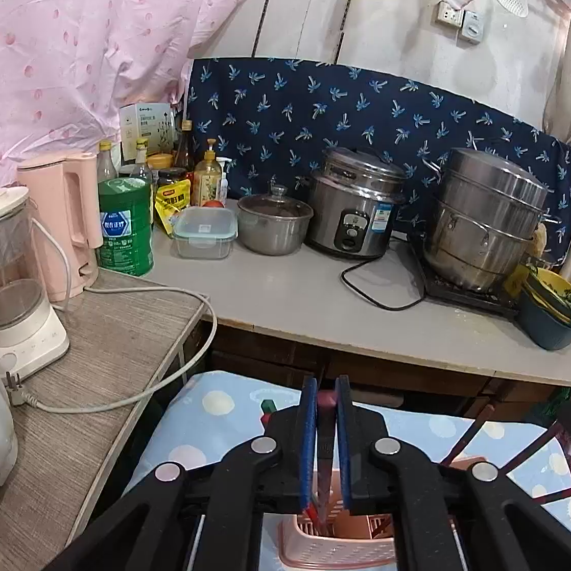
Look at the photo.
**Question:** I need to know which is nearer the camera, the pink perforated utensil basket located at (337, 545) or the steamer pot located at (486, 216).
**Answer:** The pink perforated utensil basket

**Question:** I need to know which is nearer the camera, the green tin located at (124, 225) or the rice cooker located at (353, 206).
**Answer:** The green tin

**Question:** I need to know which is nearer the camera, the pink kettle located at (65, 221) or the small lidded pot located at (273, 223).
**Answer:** The pink kettle

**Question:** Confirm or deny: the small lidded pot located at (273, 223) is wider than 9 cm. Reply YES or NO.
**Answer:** YES

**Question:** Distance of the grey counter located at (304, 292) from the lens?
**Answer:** 64.4 cm

